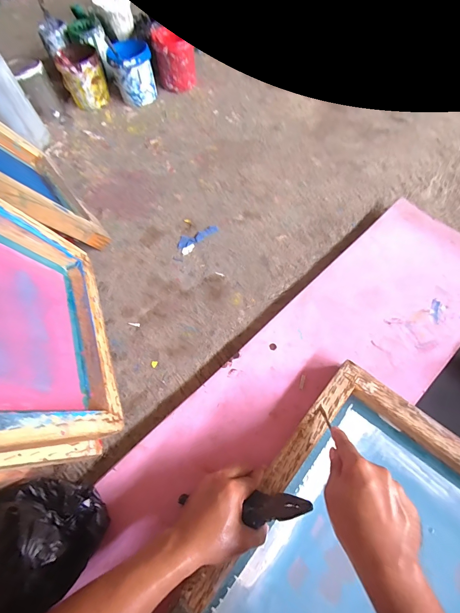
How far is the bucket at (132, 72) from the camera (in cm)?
95.3
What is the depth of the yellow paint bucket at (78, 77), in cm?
96.0
